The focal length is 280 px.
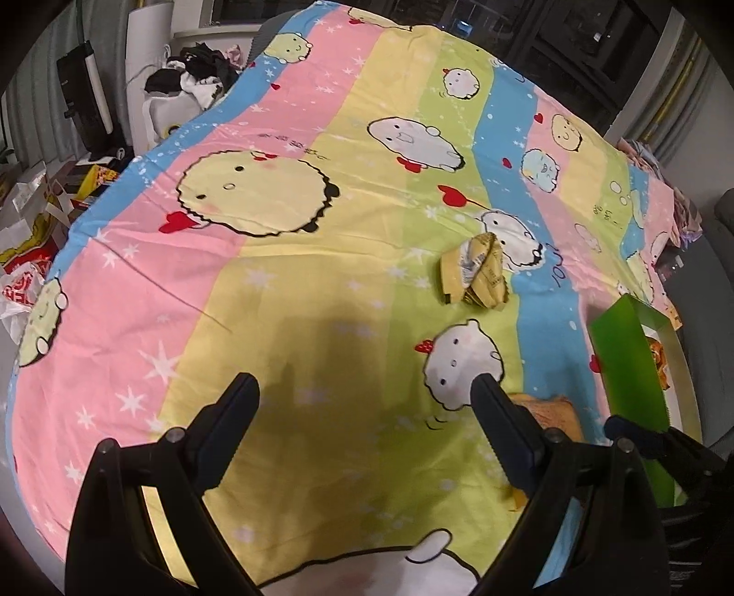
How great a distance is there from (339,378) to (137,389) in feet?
0.398

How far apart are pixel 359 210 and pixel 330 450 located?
0.198 meters

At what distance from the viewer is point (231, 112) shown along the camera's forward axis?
0.285 metres

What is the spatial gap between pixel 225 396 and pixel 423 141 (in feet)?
1.421

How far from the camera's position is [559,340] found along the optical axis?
0.230m

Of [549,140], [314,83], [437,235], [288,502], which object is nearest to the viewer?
[288,502]

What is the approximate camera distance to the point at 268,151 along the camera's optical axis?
0.258 metres

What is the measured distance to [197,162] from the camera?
0.704 ft

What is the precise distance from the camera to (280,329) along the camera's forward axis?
164 mm

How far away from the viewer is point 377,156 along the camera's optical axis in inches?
12.43

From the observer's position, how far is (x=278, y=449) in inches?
4.93

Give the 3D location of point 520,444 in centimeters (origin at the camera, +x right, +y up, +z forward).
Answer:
(4.6, -4.3, 6.7)

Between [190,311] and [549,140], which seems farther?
[549,140]

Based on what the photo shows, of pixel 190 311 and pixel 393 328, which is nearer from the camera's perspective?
pixel 190 311

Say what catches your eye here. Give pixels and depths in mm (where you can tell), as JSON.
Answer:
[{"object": "orange packet", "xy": [551, 411], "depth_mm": 154}, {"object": "sheet", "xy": [275, 321], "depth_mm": 165}, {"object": "green box", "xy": [629, 367]}]

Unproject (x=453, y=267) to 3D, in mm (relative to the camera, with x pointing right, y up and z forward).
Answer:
(63, 24, 200)

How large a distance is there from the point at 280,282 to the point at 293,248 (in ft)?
0.108

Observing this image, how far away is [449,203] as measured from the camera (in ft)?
0.984
